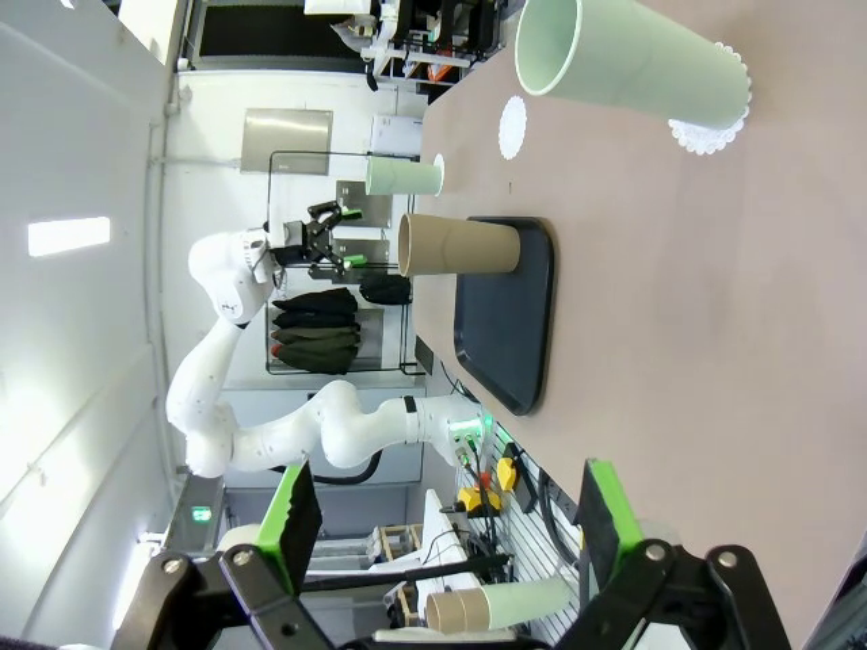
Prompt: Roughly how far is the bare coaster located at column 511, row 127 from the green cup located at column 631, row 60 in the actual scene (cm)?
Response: 46.3

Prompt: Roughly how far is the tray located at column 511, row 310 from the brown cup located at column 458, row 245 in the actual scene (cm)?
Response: 13.1

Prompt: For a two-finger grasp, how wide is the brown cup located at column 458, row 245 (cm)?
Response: 7.2

